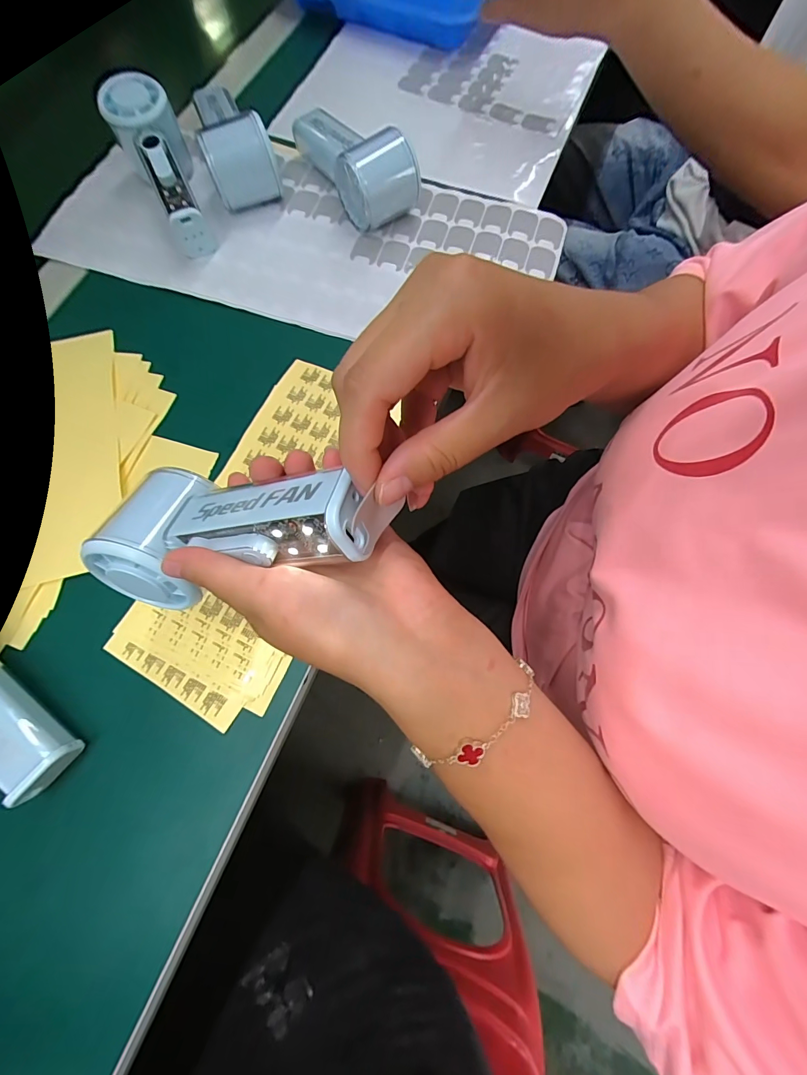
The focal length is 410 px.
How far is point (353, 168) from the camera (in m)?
0.349
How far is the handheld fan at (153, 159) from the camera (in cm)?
37.4
